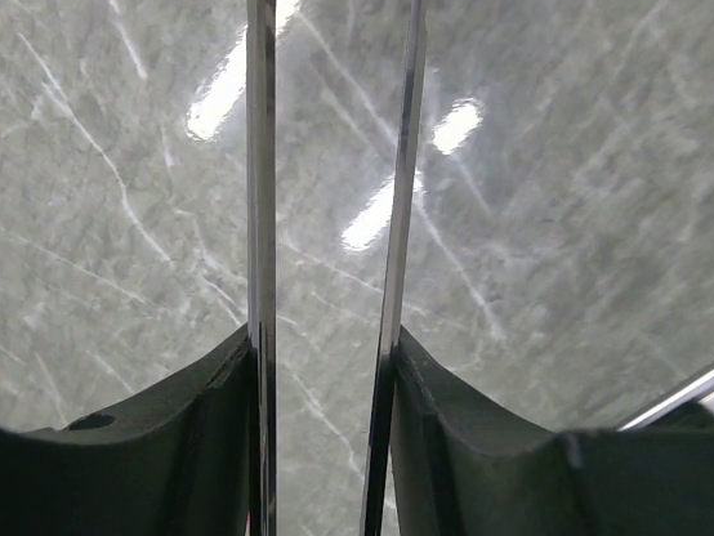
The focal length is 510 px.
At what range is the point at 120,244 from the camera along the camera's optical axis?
0.930 feet

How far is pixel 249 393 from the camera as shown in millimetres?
113

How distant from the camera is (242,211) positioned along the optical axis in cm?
27.3

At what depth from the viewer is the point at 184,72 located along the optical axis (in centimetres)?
23.6

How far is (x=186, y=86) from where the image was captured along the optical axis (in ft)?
0.79

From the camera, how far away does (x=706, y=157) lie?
0.26 m

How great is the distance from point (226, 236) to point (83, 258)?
0.09 metres

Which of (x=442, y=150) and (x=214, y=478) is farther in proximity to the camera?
(x=442, y=150)

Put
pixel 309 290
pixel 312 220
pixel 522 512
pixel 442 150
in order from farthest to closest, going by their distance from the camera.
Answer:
pixel 309 290 > pixel 312 220 > pixel 442 150 > pixel 522 512

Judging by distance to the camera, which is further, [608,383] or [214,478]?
[608,383]

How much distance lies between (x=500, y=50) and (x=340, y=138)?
0.08 meters

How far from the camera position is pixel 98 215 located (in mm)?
275

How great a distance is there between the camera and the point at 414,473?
0.286 feet

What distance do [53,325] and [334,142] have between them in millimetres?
215

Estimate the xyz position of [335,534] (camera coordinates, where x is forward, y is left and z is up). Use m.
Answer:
(0.423, 0.018, -0.226)

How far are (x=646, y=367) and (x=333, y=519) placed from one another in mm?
267

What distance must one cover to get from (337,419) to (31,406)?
0.22 m

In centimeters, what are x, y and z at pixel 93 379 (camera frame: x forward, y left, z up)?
(33.7, 17.9, -7.6)

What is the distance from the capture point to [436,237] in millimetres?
279

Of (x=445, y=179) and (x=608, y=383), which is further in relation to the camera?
(x=608, y=383)

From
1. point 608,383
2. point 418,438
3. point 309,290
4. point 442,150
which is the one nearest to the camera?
point 418,438

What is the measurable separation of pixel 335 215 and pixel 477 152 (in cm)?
8.0

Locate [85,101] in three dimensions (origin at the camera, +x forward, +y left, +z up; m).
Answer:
(0.243, 0.133, 0.082)
